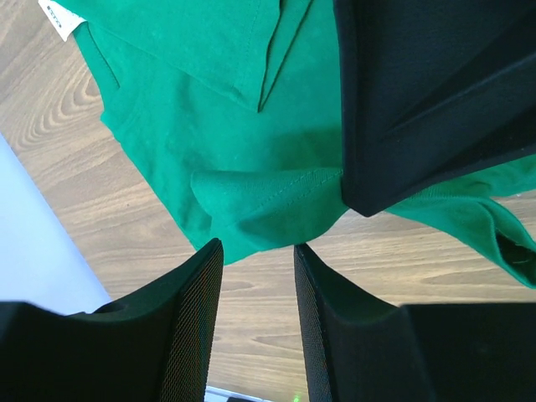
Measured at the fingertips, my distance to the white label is 236 mm.
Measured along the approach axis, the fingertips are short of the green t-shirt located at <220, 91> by 113 mm.
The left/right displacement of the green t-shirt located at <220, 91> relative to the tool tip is 27 mm to the left.
